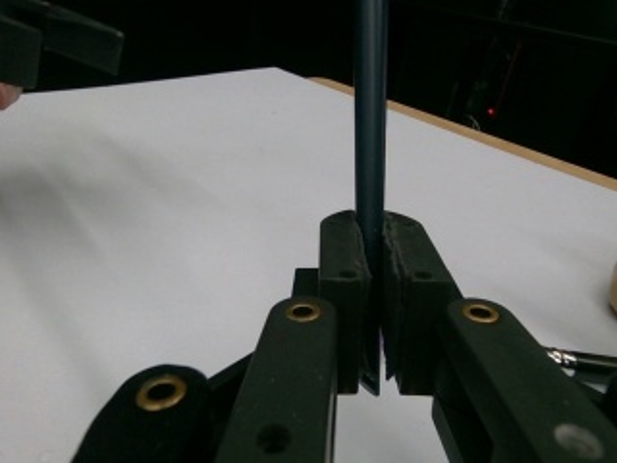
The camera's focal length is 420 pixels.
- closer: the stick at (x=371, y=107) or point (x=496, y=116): The stick at (x=371, y=107).
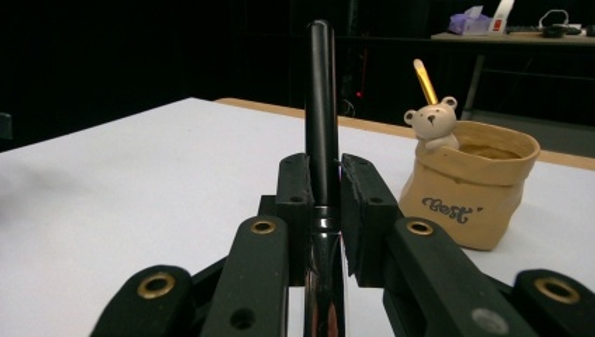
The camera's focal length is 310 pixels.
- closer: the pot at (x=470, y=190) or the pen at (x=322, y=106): The pen.
